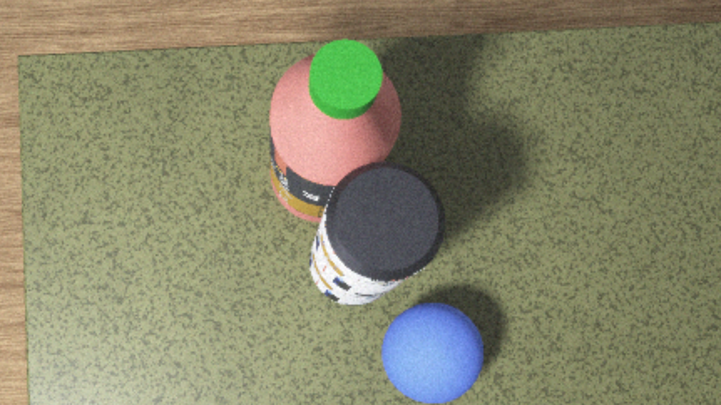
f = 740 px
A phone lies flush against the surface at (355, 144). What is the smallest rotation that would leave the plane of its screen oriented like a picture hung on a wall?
approximately 31°
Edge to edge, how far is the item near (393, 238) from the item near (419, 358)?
approximately 0.6 in
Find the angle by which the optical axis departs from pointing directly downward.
approximately 15°
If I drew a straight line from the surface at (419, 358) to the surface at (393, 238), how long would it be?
approximately 3.9 in
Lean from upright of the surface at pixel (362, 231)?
approximately 90°
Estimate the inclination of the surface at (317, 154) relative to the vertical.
approximately 31°
